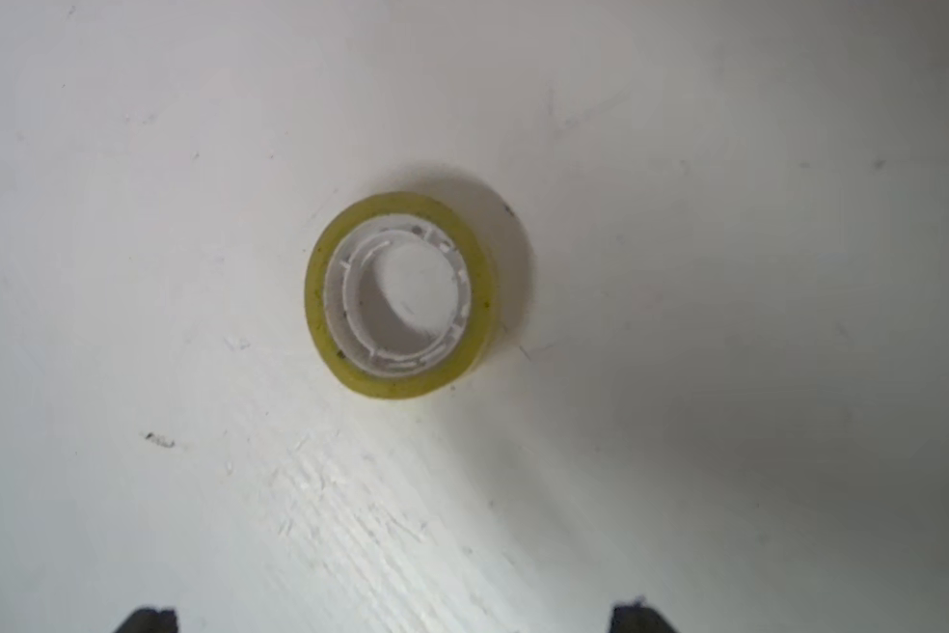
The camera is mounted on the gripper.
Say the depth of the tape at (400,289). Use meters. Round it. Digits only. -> 0.16
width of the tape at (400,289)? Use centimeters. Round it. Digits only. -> 4
